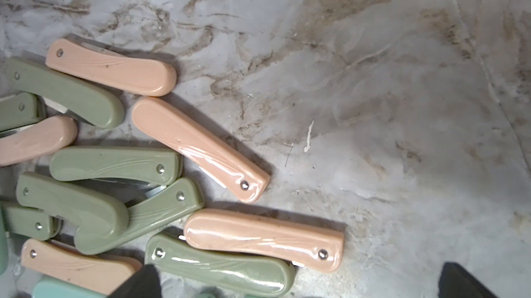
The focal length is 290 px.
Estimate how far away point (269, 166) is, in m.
0.178
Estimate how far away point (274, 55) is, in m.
0.177
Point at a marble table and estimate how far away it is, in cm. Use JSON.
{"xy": [451, 127], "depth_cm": 15.7}
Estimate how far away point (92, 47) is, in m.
0.199
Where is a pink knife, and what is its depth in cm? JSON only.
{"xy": [263, 237], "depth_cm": 16.8}
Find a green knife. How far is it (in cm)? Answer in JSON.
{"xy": [219, 265], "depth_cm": 17.4}
